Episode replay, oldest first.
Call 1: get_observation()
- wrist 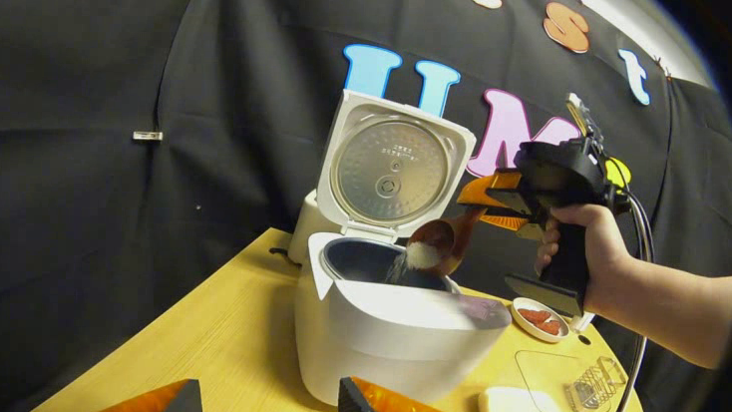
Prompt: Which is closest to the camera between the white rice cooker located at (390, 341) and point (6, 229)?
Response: the white rice cooker located at (390, 341)

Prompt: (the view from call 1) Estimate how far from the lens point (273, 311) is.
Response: 498 mm

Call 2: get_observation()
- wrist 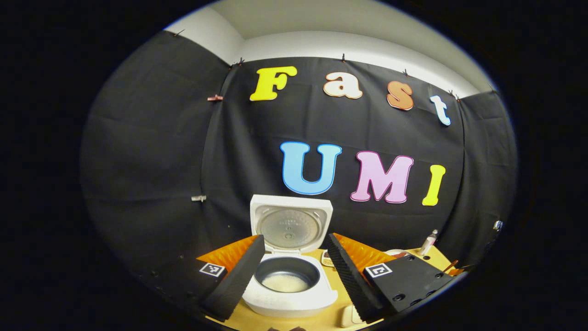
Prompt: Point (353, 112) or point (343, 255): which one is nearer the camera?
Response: point (343, 255)

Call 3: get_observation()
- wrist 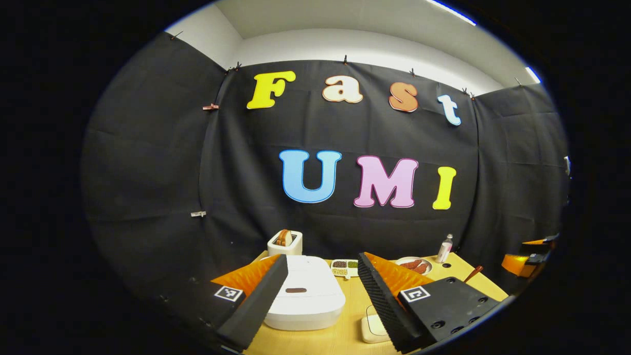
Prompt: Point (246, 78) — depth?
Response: 893 mm

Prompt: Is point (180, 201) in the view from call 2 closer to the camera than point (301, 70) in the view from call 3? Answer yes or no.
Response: yes

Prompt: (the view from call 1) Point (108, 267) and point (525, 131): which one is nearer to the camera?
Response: point (108, 267)

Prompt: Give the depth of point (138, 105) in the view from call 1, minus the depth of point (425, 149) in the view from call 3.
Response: -115 mm

